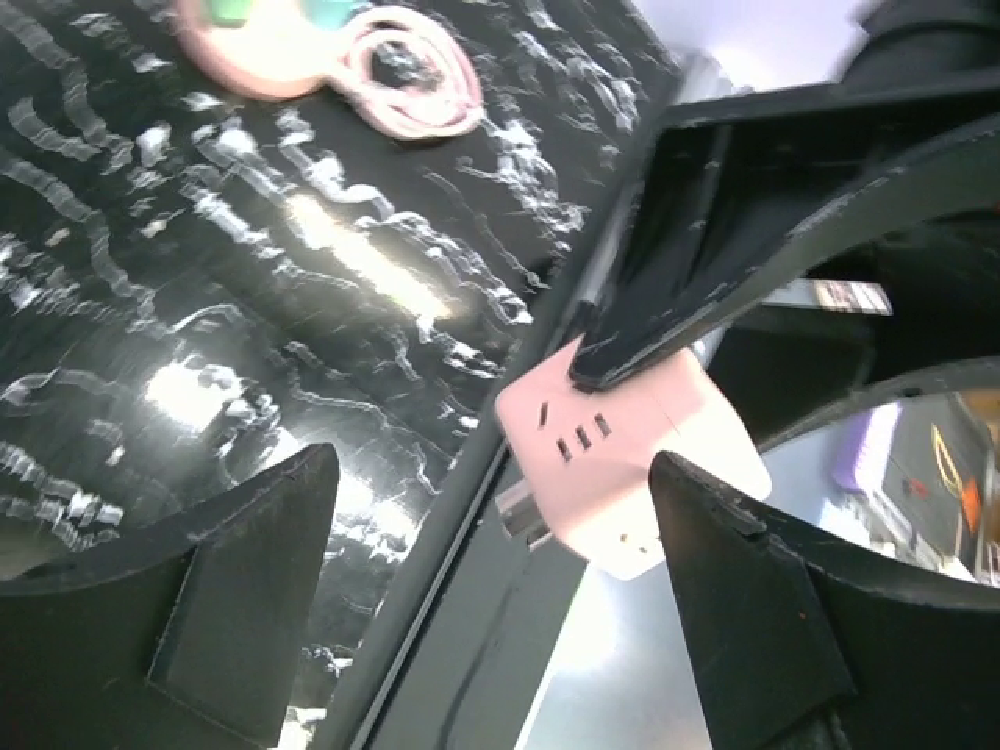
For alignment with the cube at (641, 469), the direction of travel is right.
